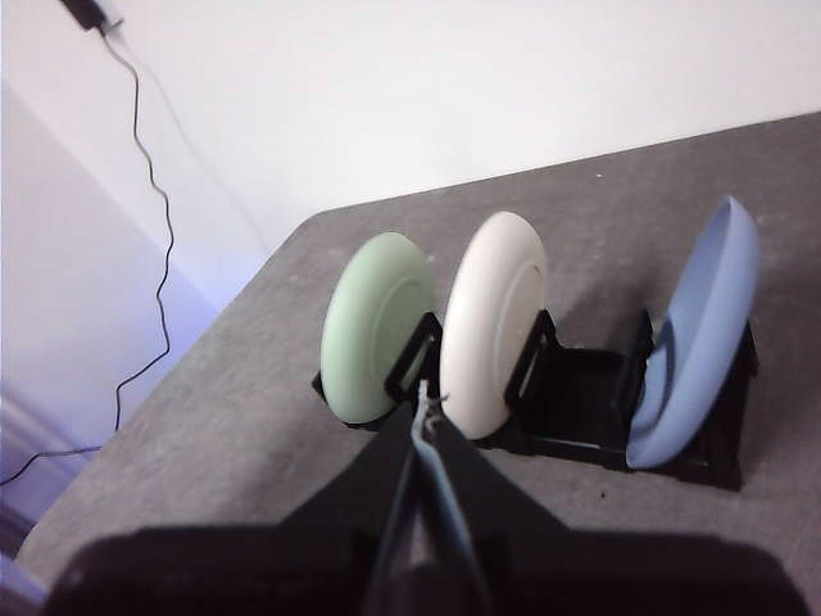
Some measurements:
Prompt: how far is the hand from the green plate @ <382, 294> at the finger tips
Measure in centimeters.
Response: approximately 40.4 centimeters

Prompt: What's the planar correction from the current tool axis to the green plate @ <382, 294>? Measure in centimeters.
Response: left: 3.4 centimeters / down: 11.1 centimeters

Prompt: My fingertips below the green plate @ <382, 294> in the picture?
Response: yes

